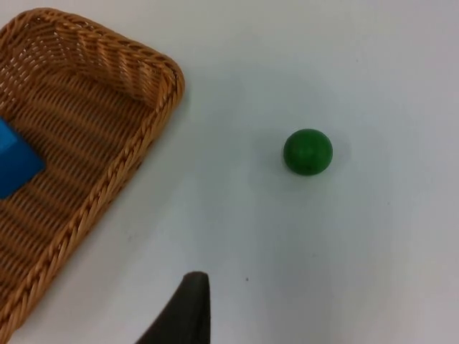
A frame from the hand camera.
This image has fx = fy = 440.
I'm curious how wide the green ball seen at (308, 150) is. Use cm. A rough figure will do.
4 cm
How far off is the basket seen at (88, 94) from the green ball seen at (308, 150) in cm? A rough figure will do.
23 cm
